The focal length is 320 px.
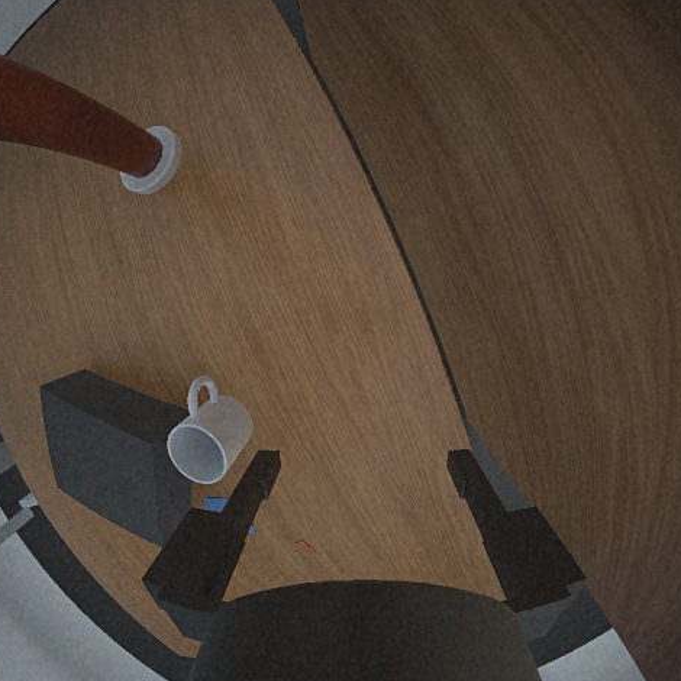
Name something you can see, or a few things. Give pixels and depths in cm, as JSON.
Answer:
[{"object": "mug", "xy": [218, 423], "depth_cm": 30.3}, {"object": "box", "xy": [116, 452], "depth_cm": 28.7}]

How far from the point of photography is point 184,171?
32.3cm

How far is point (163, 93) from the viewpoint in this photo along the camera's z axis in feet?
0.999

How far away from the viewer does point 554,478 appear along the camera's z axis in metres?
0.490

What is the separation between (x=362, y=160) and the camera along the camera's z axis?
1166 millimetres

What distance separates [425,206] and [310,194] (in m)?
0.470

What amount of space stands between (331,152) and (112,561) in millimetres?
857

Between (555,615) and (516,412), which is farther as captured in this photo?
(516,412)

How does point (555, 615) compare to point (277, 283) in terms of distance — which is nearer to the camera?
point (555, 615)

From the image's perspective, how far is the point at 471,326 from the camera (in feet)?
2.441

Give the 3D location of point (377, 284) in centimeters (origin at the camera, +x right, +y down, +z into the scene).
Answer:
(3.9, -5.9, 33.3)

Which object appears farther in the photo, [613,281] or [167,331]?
[167,331]

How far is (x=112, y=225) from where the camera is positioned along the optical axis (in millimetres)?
340

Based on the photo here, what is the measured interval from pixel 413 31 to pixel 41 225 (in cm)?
64.4

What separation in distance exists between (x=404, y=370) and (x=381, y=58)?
1.929 feet

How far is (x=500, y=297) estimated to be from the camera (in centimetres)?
49.6

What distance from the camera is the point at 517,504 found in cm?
138.8

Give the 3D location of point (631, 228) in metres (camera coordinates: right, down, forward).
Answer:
(0.220, -0.088, 0.163)
